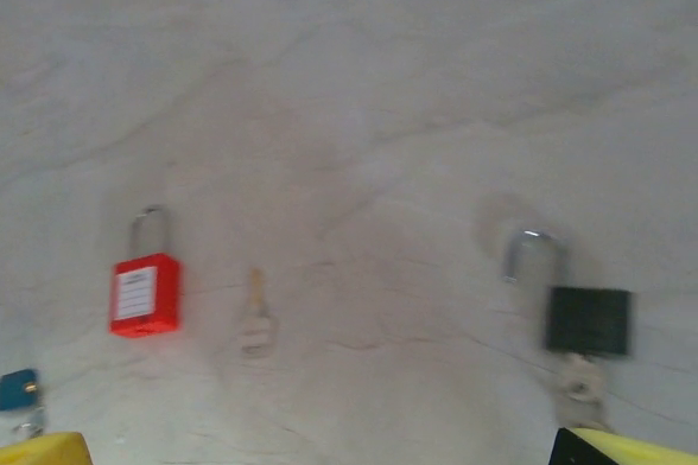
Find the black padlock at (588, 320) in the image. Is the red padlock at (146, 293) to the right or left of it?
left
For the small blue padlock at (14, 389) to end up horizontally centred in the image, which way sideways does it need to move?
right
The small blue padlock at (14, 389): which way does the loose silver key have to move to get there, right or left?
left
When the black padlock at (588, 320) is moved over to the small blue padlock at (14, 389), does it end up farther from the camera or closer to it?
farther
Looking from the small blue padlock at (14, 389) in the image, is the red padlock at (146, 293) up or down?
up
